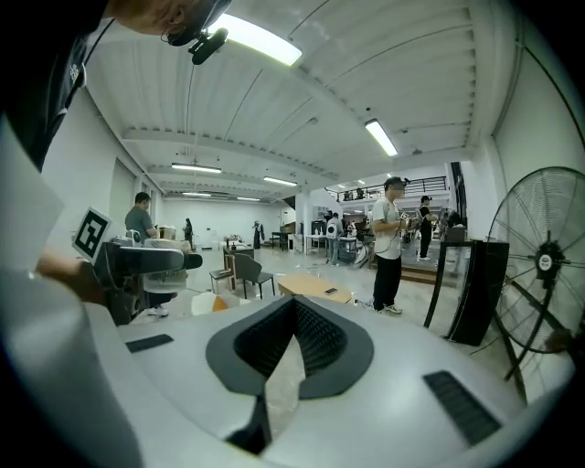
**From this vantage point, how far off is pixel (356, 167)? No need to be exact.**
About 380 centimetres.

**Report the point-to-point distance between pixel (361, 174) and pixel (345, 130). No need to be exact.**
About 210 centimetres.

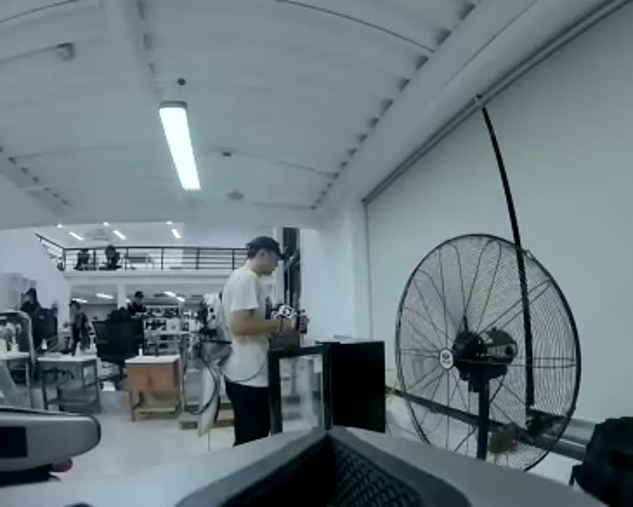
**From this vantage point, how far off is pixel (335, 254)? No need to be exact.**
About 344 centimetres.

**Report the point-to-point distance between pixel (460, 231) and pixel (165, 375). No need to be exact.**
About 351 centimetres.

